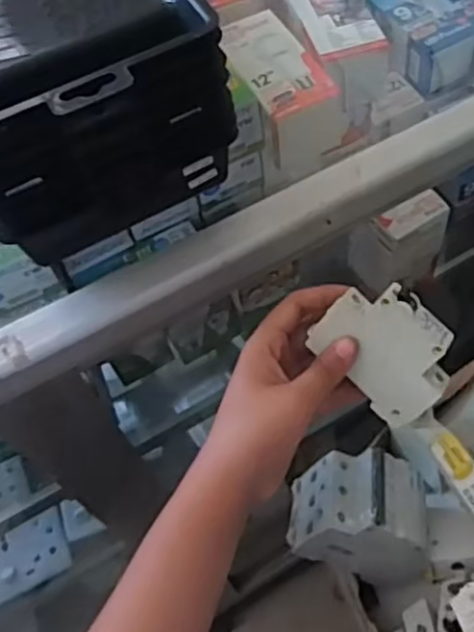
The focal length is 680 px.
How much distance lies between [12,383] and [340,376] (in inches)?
7.60

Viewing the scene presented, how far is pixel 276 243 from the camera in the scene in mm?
443

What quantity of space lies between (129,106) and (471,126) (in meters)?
0.257

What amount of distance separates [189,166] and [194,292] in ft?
0.270

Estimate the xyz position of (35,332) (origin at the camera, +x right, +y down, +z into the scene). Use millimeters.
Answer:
(-119, 7, 423)

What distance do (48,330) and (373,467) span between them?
0.225m

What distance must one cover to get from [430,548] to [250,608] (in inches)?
37.91

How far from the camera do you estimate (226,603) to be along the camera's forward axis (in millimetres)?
1255

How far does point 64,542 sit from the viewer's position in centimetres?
83.4

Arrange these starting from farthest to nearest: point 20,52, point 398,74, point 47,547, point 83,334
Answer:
point 47,547 → point 398,74 → point 83,334 → point 20,52

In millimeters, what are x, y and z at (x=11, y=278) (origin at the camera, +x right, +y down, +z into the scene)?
(-176, -33, 551)

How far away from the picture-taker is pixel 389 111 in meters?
0.637

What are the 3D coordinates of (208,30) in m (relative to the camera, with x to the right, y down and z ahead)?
(-0.015, -0.147, 0.332)

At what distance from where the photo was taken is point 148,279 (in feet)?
1.439

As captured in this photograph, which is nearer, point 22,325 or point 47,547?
point 22,325

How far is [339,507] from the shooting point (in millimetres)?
459

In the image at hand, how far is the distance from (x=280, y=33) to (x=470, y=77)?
0.204 m

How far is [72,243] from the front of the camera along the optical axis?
424 millimetres

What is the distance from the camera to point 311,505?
18.79 inches

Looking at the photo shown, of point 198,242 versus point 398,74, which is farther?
point 398,74

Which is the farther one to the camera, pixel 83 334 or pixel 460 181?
pixel 460 181

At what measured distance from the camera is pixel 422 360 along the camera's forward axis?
14.67 inches

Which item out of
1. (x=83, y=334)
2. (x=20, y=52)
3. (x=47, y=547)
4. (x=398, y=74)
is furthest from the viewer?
(x=47, y=547)
